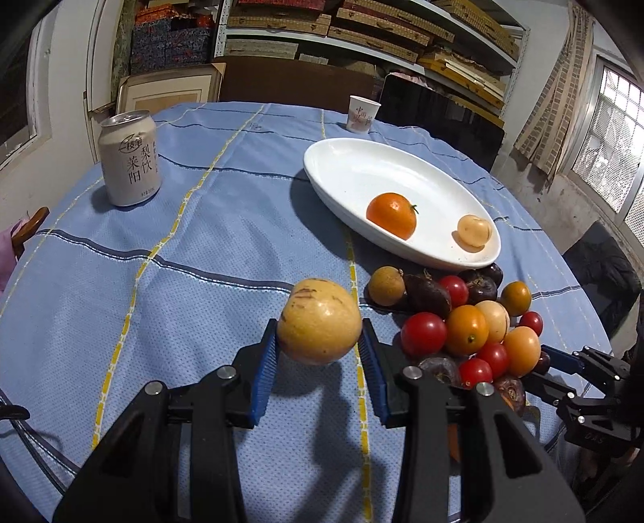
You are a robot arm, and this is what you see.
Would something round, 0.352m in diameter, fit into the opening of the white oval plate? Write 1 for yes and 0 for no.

0

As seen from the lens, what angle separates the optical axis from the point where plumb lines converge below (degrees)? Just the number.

46

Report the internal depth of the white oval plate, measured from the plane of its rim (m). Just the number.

0.031

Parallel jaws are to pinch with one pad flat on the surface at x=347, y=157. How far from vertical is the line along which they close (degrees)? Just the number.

30

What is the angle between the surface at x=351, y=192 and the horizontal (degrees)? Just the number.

1

